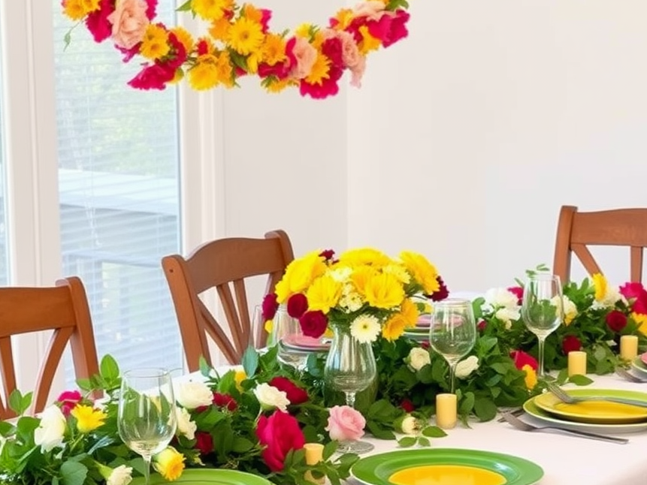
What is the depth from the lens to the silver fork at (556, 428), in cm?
236.7
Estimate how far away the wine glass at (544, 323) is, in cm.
250.6
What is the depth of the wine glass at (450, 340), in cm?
231.1
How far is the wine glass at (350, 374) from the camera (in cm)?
222.5
